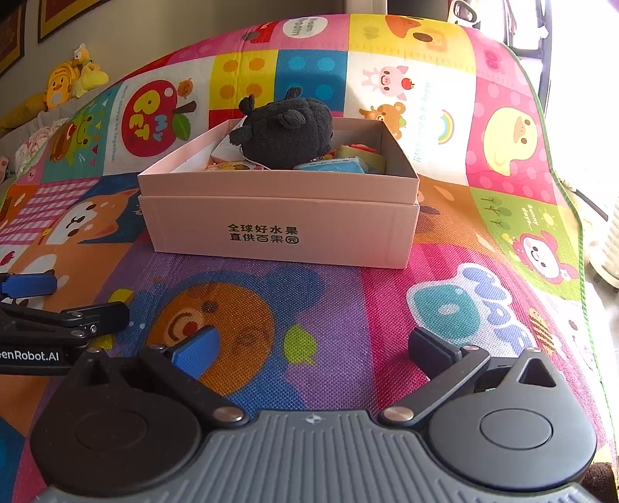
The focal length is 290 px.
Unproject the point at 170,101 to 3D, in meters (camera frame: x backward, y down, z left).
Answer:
(-0.357, -0.248, 0.223)

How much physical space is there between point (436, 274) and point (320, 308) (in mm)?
88

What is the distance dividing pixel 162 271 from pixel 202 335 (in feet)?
0.355

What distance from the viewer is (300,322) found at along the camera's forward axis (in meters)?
0.164

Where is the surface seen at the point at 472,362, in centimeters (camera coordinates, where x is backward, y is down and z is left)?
(-7.6, 3.2, -5.0)

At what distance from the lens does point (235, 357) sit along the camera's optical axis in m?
0.144

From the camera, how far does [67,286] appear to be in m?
0.180

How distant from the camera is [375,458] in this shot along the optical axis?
0.141 ft

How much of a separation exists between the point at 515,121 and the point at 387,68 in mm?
231

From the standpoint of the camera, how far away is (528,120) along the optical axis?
34.0 centimetres

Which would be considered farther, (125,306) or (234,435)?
(125,306)

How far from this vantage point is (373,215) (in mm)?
173

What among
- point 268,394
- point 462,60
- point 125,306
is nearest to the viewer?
point 268,394

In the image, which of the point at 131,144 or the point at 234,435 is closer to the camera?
the point at 234,435

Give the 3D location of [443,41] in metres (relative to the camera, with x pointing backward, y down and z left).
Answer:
(-0.315, -0.340, -0.202)

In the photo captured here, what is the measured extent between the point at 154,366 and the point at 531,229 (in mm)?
466

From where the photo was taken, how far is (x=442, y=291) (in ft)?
0.588

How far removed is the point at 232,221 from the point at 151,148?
0.319 metres

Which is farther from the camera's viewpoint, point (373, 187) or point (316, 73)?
point (316, 73)

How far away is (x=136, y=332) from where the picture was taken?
152mm

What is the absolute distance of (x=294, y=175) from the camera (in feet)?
0.539

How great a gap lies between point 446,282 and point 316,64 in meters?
0.341

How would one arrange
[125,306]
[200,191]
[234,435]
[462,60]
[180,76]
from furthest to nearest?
[180,76]
[462,60]
[200,191]
[125,306]
[234,435]
